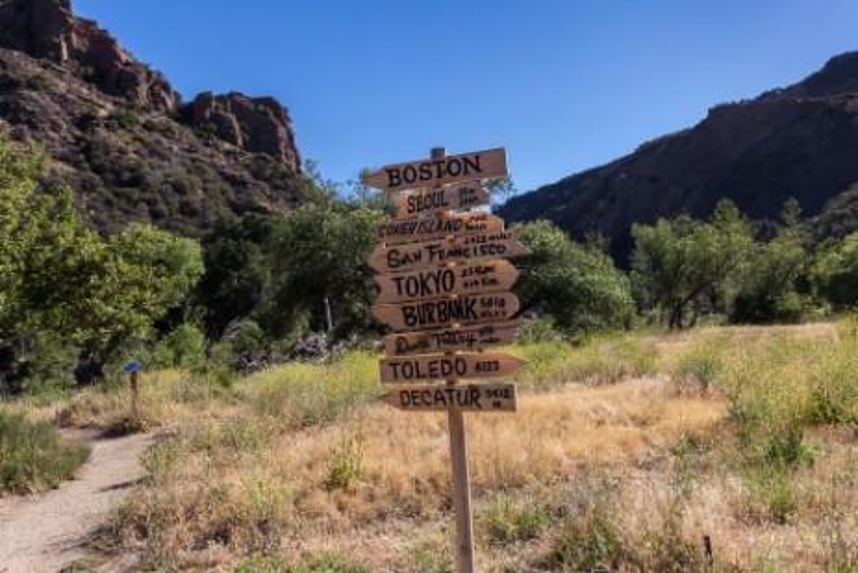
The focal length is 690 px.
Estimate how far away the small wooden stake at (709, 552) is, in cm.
400.4
